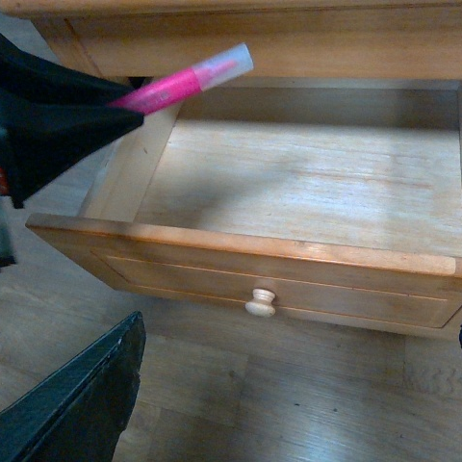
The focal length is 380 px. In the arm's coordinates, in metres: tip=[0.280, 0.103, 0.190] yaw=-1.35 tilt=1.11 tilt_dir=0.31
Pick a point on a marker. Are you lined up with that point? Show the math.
Marker: at (182, 81)
Where the gripper would land if lowered straight down: (333, 454)
Offset right in the picture ≈ -0.065 m
Offset up in the picture ≈ 0.165 m
Picture right, in the arm's axes = (cos(yaw), sin(yaw)) = (cos(-1.35), sin(-1.35)) = (0.219, -0.976)
Picture up, in the arm's axes = (-sin(yaw), cos(yaw)) = (0.976, 0.219)
Move = offset right × picture right + offset up × picture up = -0.065 × (0.219, -0.976) + 0.165 × (0.976, 0.219) = (0.147, 0.100) m
Goal = tip + move = (0.280, 0.103) + (0.147, 0.100) = (0.427, 0.203) m
Length of the move = √(0.147² + 0.100²) = 0.178 m
Lined up (within 0.02 m)? 0.178 ≥ 0.02, so no
